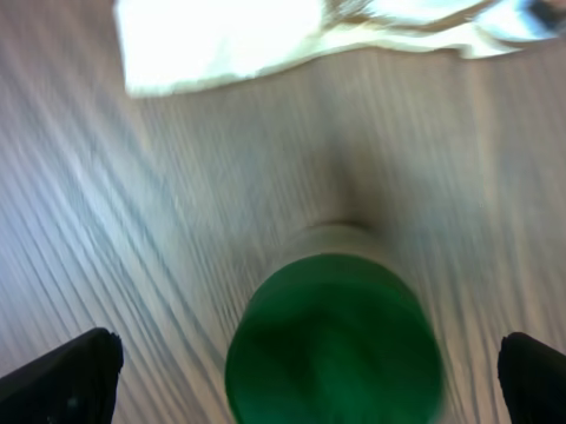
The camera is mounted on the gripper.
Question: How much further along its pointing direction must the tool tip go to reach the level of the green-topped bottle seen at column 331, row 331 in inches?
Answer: 0.3 inches

